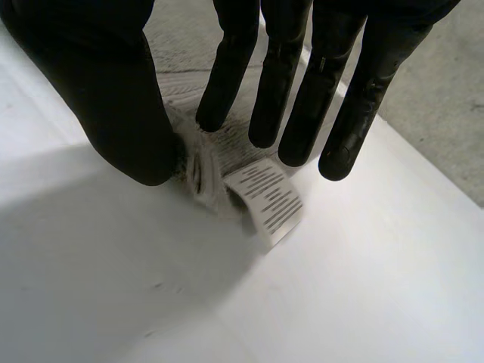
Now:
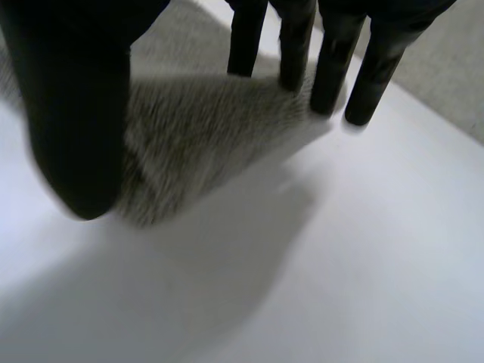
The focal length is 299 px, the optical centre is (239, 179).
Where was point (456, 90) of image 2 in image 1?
[408, 102]
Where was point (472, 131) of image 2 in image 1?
[420, 145]
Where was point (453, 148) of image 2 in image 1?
[401, 159]
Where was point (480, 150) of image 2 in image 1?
[426, 164]
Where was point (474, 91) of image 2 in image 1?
[424, 105]
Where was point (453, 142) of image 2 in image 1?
[402, 153]
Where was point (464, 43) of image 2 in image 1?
[418, 56]
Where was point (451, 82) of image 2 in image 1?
[404, 94]
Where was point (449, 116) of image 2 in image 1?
[400, 128]
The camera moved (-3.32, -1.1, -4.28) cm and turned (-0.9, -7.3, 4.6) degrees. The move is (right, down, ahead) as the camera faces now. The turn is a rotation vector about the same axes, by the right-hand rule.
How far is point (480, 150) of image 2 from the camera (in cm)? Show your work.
Same point in image 1: (426, 164)
Lens distortion: small
With the camera's turn undone = (426, 164) rotated by (0.9, 7.3, -4.6) degrees = (482, 140)
Shift in y = 140 - 150 = -10 px
Pixels from centre = 140 - 179 = -39 px
Depth = (focal length * move down - pixels from centre * move ahead) / shift = (299 * (-1.1) - (-39) * (-4.28)) / (-10) = (-328.9 - 166.92) / (-10) = -495.82 / (-10) = 49.6 cm
